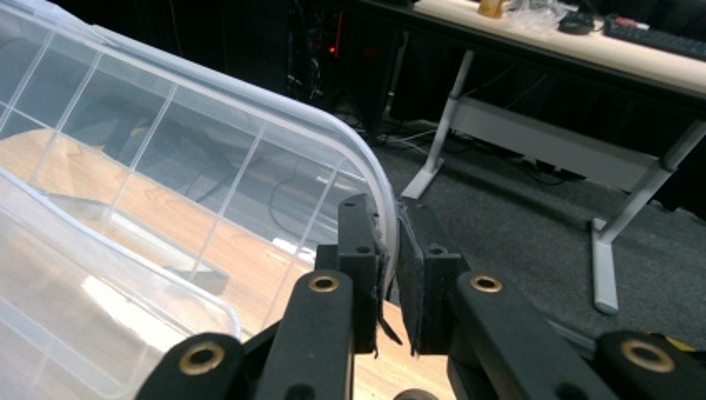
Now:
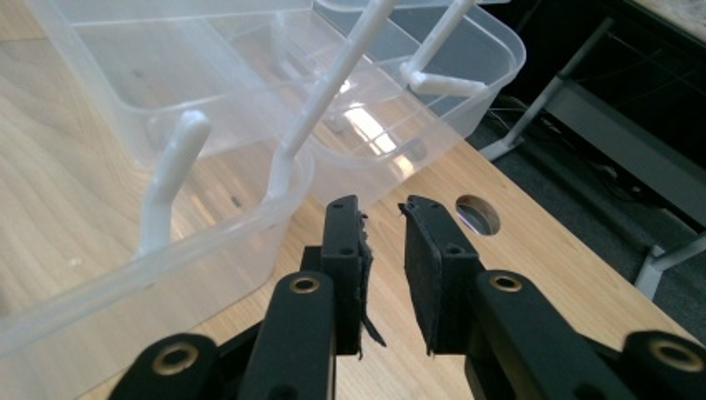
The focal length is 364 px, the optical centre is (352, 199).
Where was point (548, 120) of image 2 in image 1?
[458, 132]
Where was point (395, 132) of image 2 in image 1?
hidden
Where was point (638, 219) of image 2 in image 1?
[570, 196]
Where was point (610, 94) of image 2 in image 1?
[501, 96]
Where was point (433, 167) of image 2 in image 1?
hidden
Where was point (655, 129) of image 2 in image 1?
[551, 114]
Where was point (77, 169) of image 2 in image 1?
out of view
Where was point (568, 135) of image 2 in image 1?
[481, 140]
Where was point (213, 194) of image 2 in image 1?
out of view
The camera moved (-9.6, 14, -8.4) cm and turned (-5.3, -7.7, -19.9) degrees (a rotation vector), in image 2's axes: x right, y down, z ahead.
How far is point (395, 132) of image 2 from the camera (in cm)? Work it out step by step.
Same point in image 1: hidden, so can't triangulate
Depth by eye: about 40.1 cm
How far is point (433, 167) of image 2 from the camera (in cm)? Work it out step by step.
Same point in image 1: hidden, so can't triangulate
Depth by eye: about 38.3 cm
